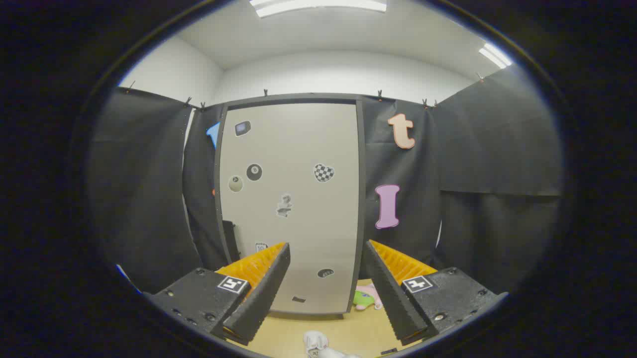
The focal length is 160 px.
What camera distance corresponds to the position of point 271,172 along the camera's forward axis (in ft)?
1.21

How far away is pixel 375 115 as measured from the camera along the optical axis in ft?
2.78

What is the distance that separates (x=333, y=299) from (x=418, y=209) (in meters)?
0.72

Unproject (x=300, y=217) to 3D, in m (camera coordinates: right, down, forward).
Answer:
(-0.052, 0.100, 0.366)

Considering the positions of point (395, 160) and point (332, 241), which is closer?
point (332, 241)

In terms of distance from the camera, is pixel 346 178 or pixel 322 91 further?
pixel 322 91

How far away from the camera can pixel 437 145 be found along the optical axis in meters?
0.80

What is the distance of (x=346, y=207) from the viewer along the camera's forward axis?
0.37m

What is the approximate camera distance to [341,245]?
1.193 feet

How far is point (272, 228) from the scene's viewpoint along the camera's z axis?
363mm

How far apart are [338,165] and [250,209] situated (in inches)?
9.73

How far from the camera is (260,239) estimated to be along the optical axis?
36.0cm

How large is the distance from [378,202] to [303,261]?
58.3cm

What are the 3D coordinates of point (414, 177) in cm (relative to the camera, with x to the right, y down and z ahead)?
(52.4, -2.2, 81.1)

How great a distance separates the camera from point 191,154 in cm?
90.7

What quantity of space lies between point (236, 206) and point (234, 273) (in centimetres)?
32.6

